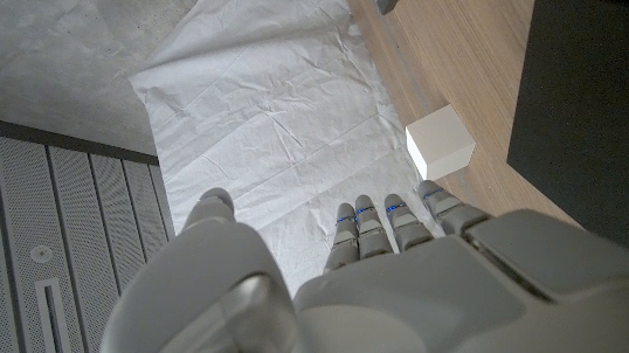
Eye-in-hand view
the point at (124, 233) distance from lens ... 148.2 centimeters
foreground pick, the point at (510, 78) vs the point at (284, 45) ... the point at (510, 78)
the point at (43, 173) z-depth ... 123.2 centimeters
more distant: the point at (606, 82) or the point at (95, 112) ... the point at (95, 112)
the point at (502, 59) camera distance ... 23.3 centimeters
